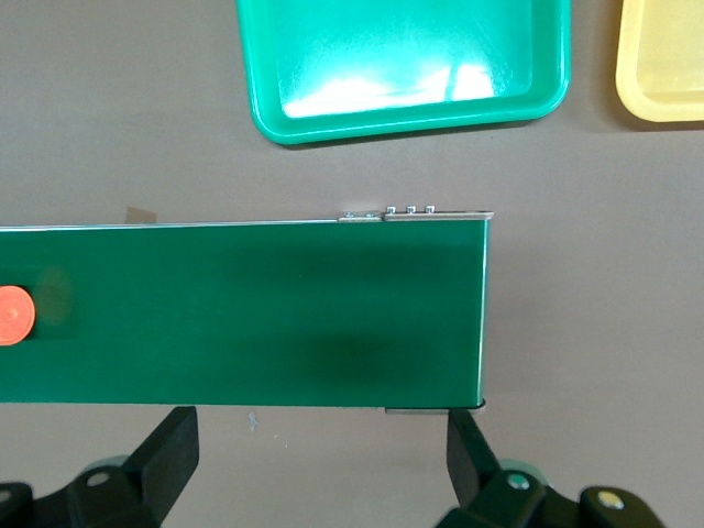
How far into the scene is the spot at column 593, row 332, counting from the camera?
A. 193 mm
B. 95 mm
C. 390 mm
C. 390 mm
closer to camera: the spot at column 111, row 255 or the spot at column 62, row 431?
A. the spot at column 62, row 431
B. the spot at column 111, row 255
B. the spot at column 111, row 255
Give me the depth of the spot at column 97, row 156.
A. 197 mm
B. 386 mm
B. 386 mm
Find the depth of the spot at column 380, row 212.
A. 379 mm
B. 196 mm
A. 379 mm
So how far away from us is the spot at column 499, row 408 in this picture?
A. 411 mm
B. 844 mm
A. 411 mm
How far does the spot at column 557, row 182 lie from the point of view of this shot?
A. 365 mm
B. 1480 mm
C. 734 mm
A. 365 mm
What's the as-the-crow-flies distance from the spot at column 62, row 431 to the spot at column 499, row 408?
A. 841 mm
B. 456 mm
C. 247 mm
B. 456 mm
